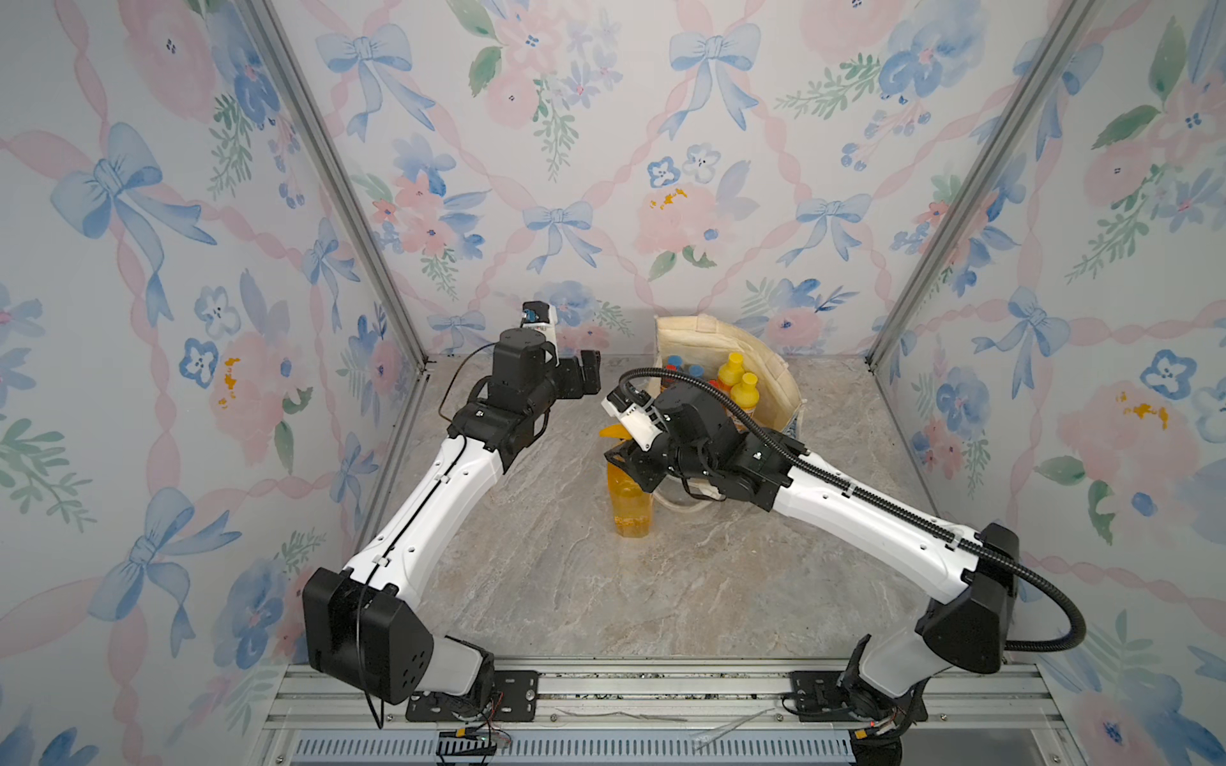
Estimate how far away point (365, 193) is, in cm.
93.3
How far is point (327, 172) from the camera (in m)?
0.86
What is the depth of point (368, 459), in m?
1.04
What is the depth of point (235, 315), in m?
0.66
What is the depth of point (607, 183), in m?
0.94
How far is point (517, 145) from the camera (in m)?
0.88
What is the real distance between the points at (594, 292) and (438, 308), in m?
0.38
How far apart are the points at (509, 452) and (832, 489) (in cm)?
35.4
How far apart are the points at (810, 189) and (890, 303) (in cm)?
38.4
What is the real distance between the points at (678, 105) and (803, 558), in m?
0.85
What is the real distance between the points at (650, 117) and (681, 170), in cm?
11.1
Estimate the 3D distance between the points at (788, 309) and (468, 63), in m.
0.83
